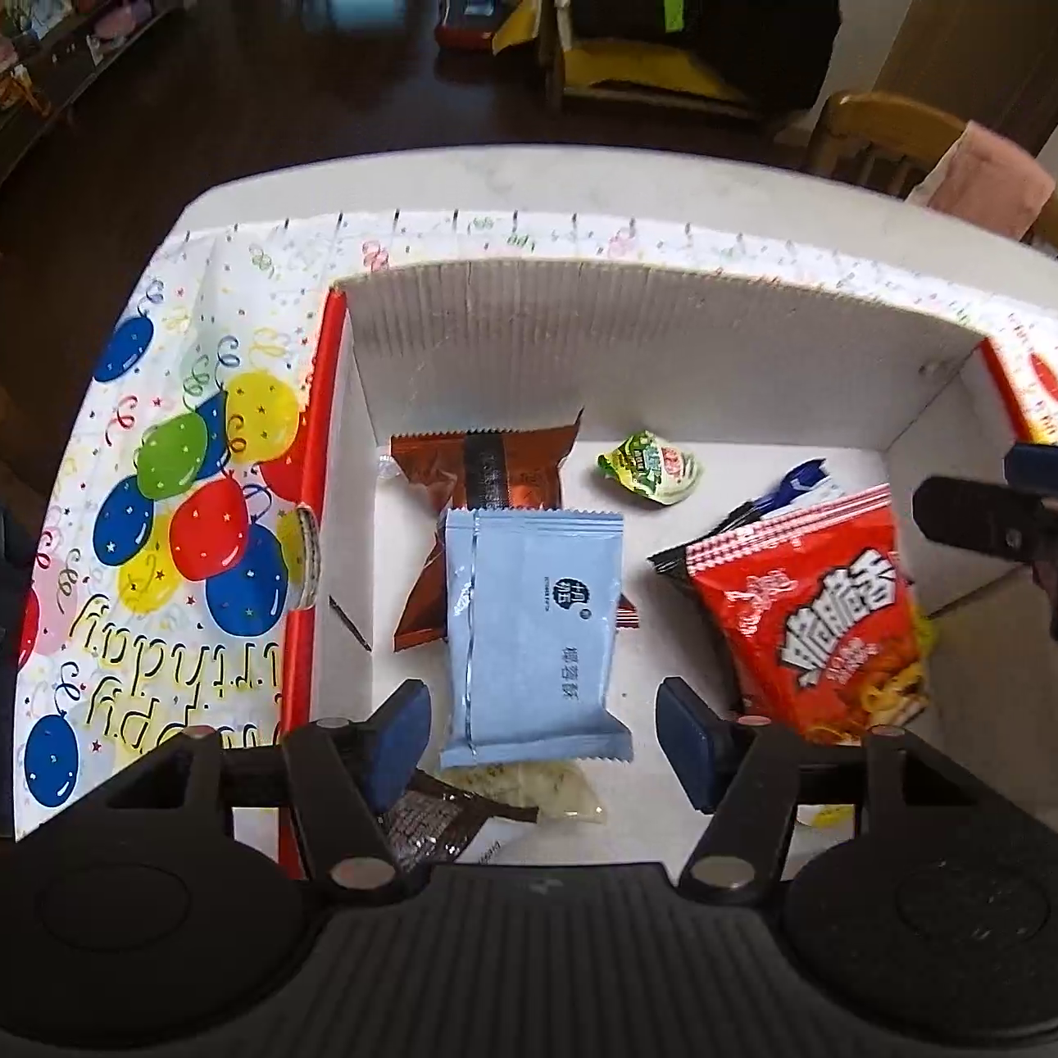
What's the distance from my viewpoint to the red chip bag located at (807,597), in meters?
Approx. 0.213 meters

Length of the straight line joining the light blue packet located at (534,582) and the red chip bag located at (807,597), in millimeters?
Approx. 102 millimeters

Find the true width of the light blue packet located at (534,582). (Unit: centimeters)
Approx. 5.3 centimeters

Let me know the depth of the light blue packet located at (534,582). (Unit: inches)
Approx. 7.8 inches

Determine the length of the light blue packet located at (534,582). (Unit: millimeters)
Approx. 82 millimeters

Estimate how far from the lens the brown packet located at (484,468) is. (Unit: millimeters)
Approx. 223 millimeters

